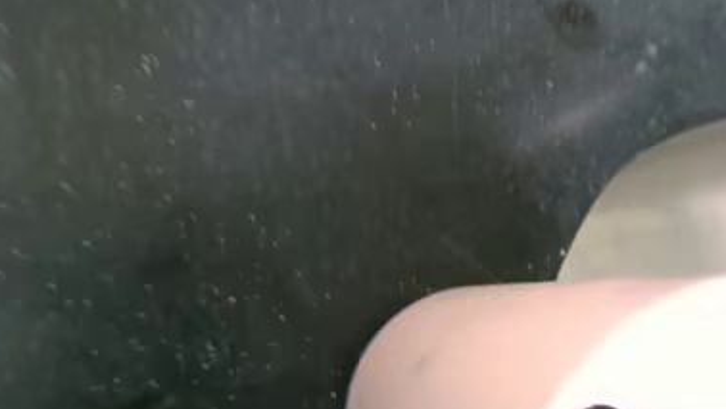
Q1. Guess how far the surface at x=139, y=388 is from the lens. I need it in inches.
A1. Depth: 5.2in.

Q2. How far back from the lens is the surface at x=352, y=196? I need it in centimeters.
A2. It's about 15.7cm away.

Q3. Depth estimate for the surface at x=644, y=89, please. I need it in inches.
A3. I'd say 7.6in.

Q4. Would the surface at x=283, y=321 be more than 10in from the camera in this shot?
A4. no

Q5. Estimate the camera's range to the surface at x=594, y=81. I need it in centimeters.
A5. Its depth is about 18.8cm.

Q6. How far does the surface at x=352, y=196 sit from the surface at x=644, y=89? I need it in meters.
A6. Estimated: 0.101m.

